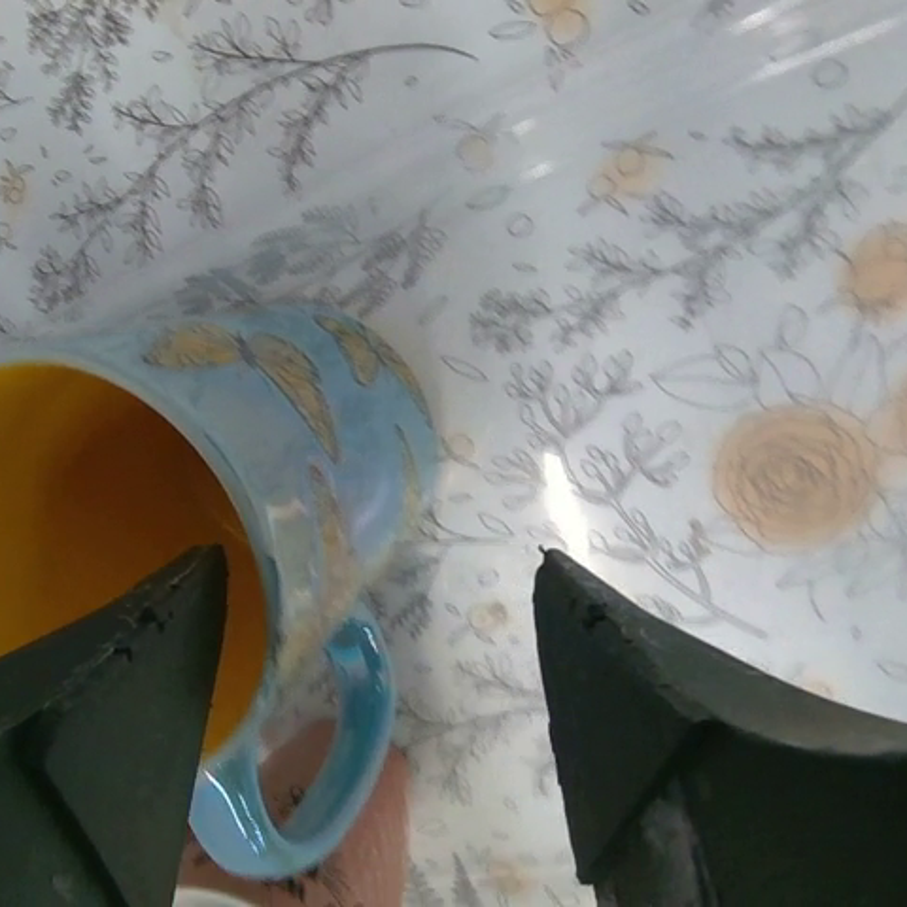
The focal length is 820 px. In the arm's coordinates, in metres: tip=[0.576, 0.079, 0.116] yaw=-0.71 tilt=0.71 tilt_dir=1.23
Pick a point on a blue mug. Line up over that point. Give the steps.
Blue mug: at (108, 448)
Where the gripper would land: (477, 458)
Error right in the picture ≈ -0.075 m
Error up in the picture ≈ 0.012 m
Picture right, in the arm's axes = (cos(yaw), sin(yaw)) = (cos(-0.71), sin(-0.71)) = (0.758, -0.652)
Picture up, in the arm's axes = (-sin(yaw), cos(yaw)) = (0.652, 0.758)
Move = error right × picture right + error up × picture up = -0.075 × (0.758, -0.652) + 0.012 × (0.652, 0.758) = (-0.049, 0.058) m
Target = tip + move = (0.576, 0.079) + (-0.049, 0.058) = (0.527, 0.137) m
Distance to move = √((-0.049)² + 0.058²) = 0.076 m
Already lined up (within 0.02 m)? 0.076 ≥ 0.02, so no
